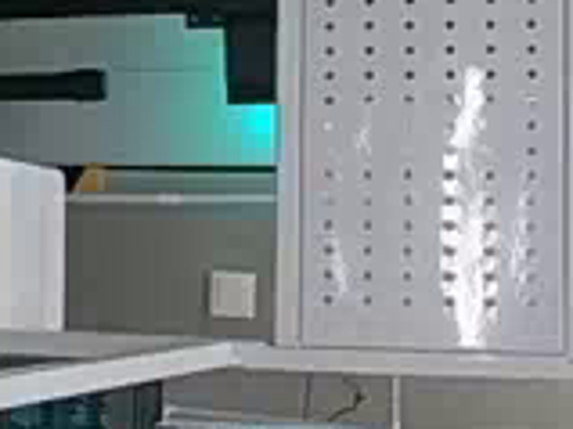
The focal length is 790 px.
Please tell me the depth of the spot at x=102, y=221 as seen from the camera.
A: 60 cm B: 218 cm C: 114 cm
B
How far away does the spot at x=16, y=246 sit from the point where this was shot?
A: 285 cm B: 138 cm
B
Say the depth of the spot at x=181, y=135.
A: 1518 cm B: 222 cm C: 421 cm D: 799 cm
B
